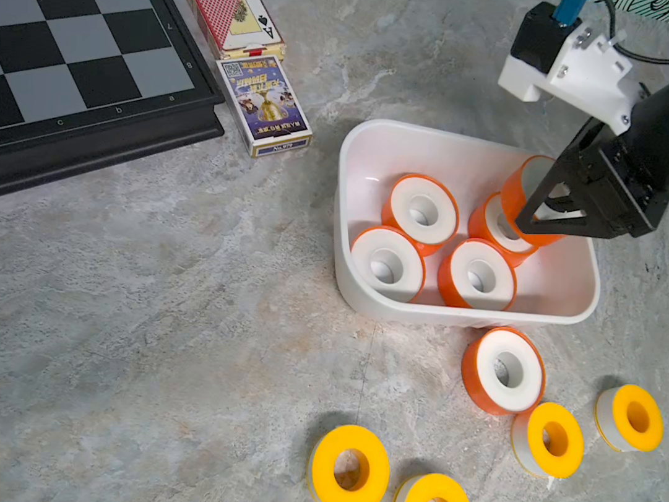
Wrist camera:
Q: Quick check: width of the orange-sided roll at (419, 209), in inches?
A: 2.7 in.
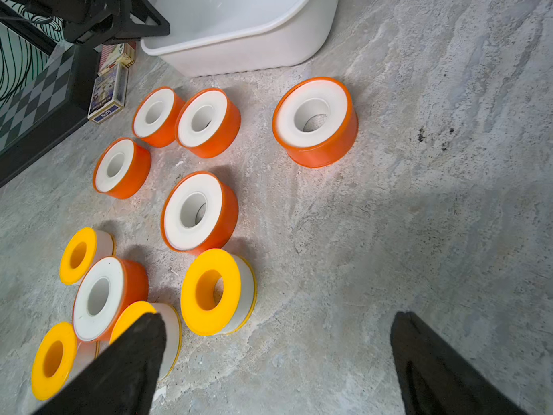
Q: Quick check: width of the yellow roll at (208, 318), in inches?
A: 2.4 in.
